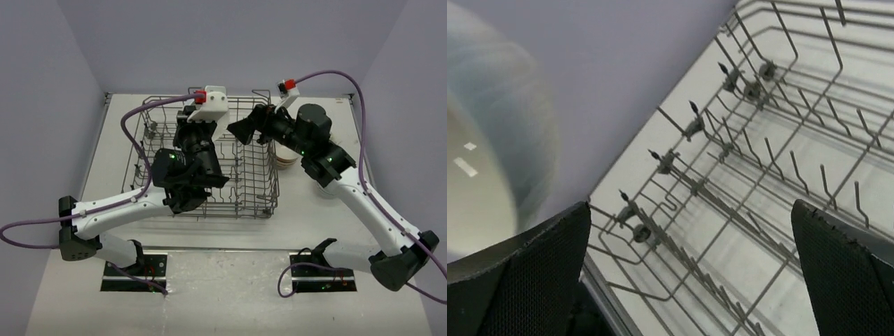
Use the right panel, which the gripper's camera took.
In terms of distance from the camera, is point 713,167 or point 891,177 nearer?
point 891,177

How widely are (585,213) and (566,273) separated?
0.027 m

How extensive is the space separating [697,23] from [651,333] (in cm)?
67.8

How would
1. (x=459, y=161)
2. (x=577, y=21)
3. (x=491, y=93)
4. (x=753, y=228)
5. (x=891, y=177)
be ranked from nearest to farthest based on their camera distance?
(x=491, y=93) → (x=459, y=161) → (x=891, y=177) → (x=753, y=228) → (x=577, y=21)

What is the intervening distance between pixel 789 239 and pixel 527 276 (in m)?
0.445

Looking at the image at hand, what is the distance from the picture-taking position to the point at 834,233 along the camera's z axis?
0.101 meters

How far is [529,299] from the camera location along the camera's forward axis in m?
0.095

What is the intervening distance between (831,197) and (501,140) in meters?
0.441

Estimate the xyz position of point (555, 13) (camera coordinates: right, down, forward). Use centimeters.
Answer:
(-21.5, -29.0, 66.3)

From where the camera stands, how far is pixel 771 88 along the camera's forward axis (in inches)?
24.86

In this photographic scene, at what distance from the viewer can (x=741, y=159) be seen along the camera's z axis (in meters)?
0.597

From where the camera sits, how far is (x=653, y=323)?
1.846 feet

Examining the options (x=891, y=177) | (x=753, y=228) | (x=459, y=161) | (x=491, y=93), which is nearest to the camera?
(x=491, y=93)

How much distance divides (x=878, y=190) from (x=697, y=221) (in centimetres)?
28.2

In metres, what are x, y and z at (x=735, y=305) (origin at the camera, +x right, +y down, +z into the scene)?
(0.091, 0.192, 0.490)

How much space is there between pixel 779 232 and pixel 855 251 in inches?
16.92

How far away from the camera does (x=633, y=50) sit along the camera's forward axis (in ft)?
2.567

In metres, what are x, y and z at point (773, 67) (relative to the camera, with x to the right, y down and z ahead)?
(0.193, -0.188, 0.639)

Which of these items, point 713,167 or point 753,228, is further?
point 713,167

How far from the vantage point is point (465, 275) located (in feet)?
0.260

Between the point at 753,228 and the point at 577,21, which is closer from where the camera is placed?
the point at 753,228

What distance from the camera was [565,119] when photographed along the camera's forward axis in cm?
76.4

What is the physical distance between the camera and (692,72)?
0.803 m
